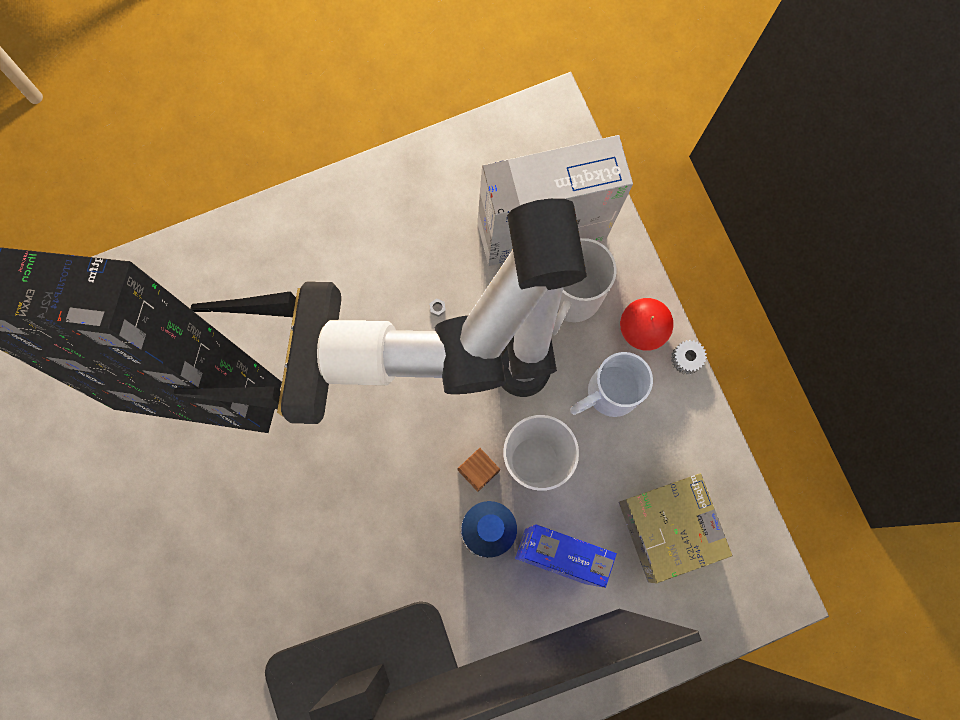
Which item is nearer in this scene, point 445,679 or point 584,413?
point 445,679

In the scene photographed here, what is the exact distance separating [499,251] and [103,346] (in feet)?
1.884

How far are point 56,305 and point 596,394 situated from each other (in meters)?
0.650

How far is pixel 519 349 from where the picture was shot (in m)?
1.106

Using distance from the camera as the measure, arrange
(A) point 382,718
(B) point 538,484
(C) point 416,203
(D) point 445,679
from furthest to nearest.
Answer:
(C) point 416,203, (B) point 538,484, (D) point 445,679, (A) point 382,718

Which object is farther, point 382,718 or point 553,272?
point 382,718

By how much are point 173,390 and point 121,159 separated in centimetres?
124.7

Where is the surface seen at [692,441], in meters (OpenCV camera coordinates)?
(0.269, 0.103, 1.298)

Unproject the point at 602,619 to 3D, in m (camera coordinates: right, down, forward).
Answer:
(0.133, 0.282, 1.114)

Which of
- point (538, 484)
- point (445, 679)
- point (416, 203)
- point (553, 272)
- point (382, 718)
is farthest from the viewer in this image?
point (416, 203)

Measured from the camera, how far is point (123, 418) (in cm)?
128.3

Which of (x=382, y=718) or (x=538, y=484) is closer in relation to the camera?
(x=382, y=718)

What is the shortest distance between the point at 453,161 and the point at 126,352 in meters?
0.642

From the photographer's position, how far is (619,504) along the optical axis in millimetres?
1278

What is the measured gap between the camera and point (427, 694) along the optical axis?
1.002 m

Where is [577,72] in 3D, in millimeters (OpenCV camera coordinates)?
(198, -585, 2089)

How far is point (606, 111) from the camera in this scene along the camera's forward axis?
207.4 cm

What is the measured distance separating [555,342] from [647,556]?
0.293m

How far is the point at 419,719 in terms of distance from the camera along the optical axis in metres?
0.852

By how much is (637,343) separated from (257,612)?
1.868ft

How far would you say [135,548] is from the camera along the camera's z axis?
125.3cm

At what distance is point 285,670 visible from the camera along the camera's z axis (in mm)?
1221

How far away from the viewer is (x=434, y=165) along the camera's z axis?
4.458 ft
